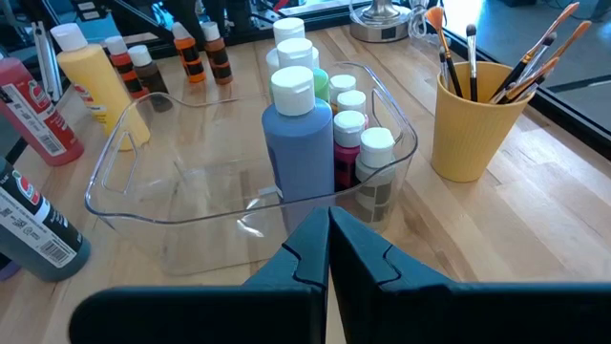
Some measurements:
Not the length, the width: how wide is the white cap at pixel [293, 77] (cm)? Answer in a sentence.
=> For the white cap at pixel [293, 77], the width is 2.6 cm.
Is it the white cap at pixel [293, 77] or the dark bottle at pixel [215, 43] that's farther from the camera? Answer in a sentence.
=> Of the white cap at pixel [293, 77] and the dark bottle at pixel [215, 43], the one sitting further away is the dark bottle.
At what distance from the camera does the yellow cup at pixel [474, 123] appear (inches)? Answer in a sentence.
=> The yellow cup at pixel [474, 123] is at a depth of 10.9 in.
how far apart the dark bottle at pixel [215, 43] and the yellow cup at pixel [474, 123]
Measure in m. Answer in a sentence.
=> The dark bottle at pixel [215, 43] and the yellow cup at pixel [474, 123] sit about 0.419 m from each other.
